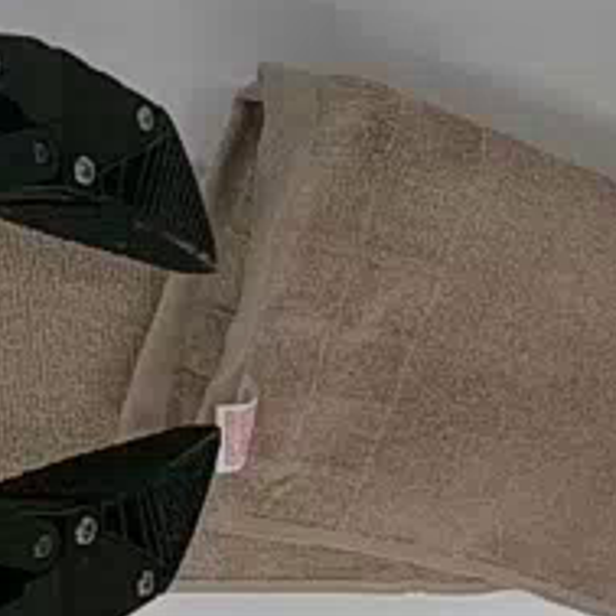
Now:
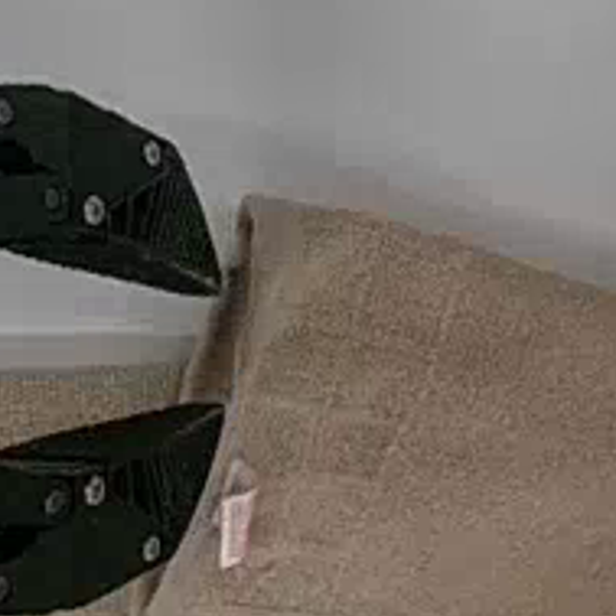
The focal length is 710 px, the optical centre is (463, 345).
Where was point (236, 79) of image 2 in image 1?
out of view
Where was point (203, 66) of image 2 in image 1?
out of view
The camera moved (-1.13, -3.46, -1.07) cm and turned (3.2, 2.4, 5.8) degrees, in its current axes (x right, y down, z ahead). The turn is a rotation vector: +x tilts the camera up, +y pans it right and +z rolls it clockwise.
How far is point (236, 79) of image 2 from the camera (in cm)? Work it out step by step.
Same point in image 1: out of view, so can't triangulate
Depth ≈ 21.7 cm
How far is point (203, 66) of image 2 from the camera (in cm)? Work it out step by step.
Same point in image 1: out of view, so can't triangulate
Depth ≈ 21.3 cm
